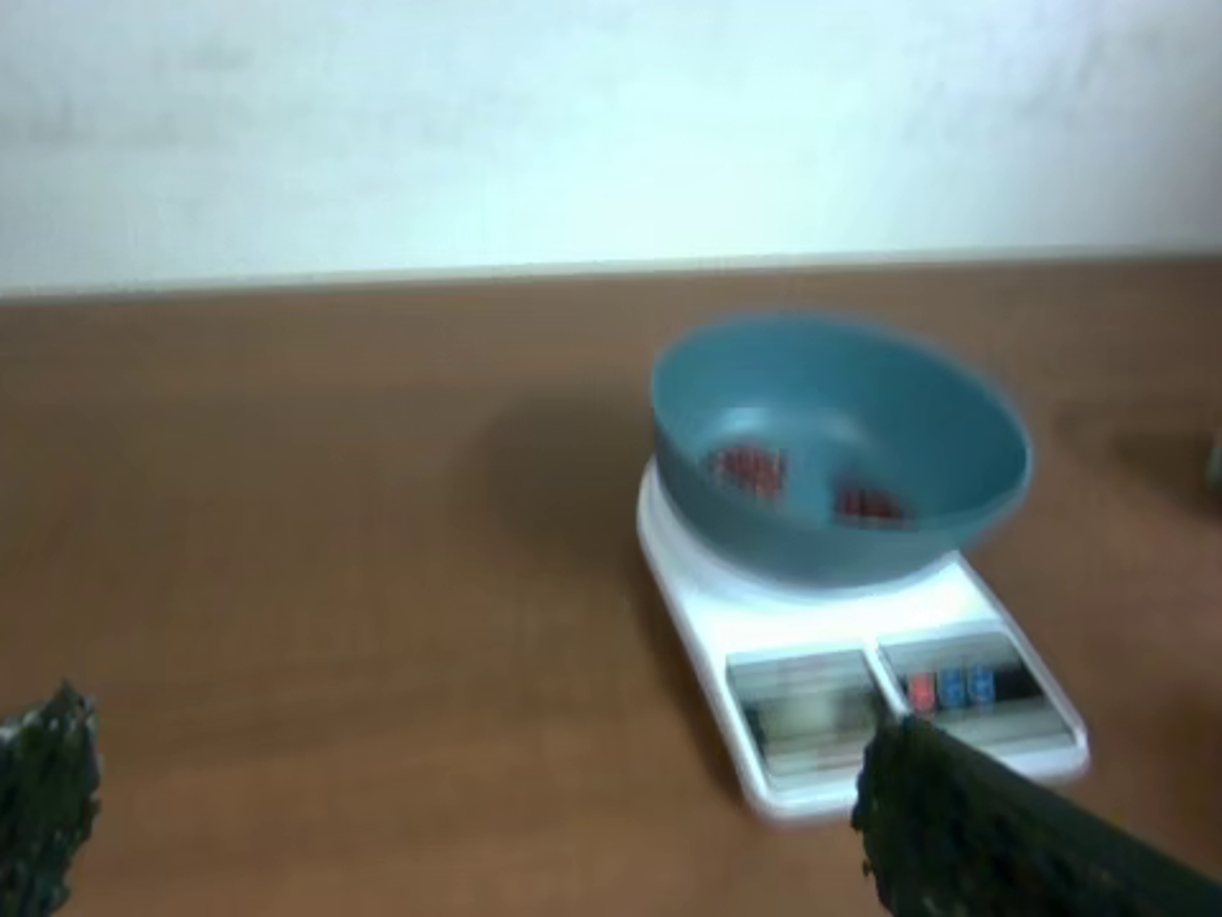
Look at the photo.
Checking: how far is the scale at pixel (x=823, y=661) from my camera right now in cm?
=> 36.7 cm.
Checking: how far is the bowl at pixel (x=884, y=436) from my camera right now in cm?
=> 44.1 cm.
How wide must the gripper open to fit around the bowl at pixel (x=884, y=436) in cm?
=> 16.5 cm.
